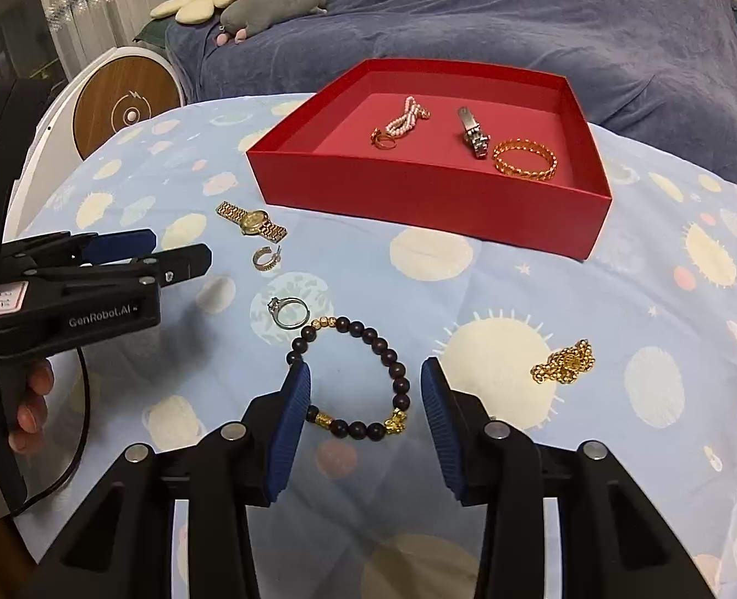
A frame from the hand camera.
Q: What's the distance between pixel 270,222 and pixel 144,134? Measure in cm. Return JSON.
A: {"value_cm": 38}
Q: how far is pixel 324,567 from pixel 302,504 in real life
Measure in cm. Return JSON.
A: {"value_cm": 3}
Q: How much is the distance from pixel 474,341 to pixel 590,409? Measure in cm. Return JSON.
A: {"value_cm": 7}
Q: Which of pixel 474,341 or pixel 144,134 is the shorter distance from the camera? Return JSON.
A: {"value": "pixel 474,341"}
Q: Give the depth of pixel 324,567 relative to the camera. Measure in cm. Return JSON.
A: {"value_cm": 11}
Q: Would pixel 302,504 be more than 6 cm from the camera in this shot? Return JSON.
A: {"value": true}
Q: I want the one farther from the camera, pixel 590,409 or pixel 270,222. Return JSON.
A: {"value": "pixel 270,222"}
